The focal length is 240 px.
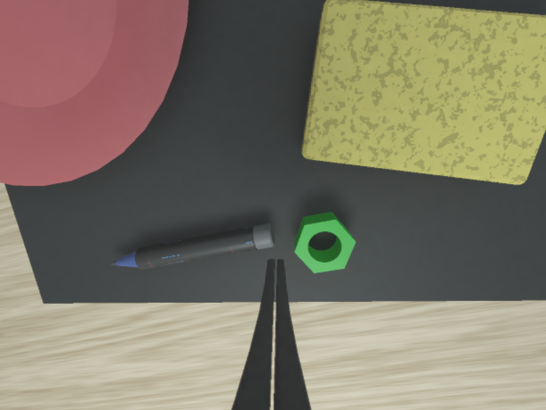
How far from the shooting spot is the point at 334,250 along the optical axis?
0.156 m

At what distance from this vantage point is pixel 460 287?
0.164 meters

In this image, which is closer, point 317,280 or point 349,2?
point 349,2

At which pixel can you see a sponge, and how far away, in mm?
(431,89), 114 mm

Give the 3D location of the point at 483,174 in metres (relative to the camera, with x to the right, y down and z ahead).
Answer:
(0.105, -0.015, 0.121)

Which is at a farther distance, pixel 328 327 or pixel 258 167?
pixel 328 327

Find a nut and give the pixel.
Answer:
[328, 255]

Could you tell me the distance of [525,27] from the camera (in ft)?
0.345

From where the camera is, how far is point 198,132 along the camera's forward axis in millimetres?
152

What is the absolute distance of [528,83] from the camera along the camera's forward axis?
110mm

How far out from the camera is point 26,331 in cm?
20.7

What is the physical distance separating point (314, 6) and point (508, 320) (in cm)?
23.9

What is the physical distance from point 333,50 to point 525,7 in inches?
4.17

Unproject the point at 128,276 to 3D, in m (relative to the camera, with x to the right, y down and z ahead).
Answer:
(-0.110, 0.054, 0.182)

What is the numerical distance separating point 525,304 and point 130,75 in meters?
0.291

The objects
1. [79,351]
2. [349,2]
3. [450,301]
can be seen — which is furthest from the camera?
[79,351]

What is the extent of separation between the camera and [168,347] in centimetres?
19.9

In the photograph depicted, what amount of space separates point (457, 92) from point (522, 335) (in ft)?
0.586

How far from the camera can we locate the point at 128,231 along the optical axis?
173mm
